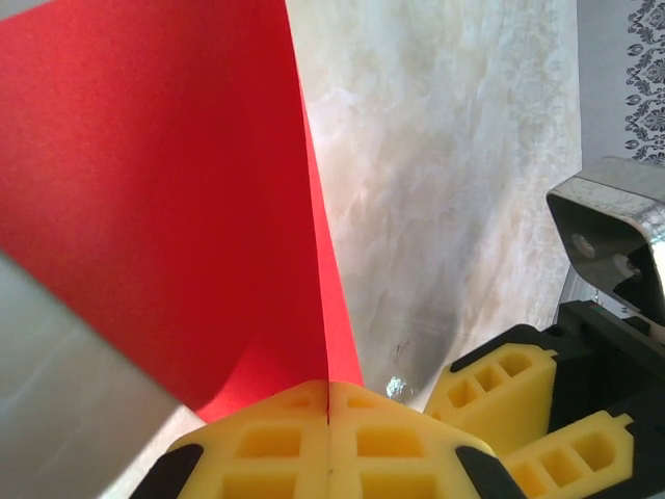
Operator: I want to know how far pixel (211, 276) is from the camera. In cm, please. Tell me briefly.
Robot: It's 9.9 cm away.
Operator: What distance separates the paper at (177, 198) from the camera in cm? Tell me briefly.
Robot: Roughly 9.1 cm from the viewpoint.
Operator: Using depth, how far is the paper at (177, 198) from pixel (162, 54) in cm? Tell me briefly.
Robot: 3.0 cm
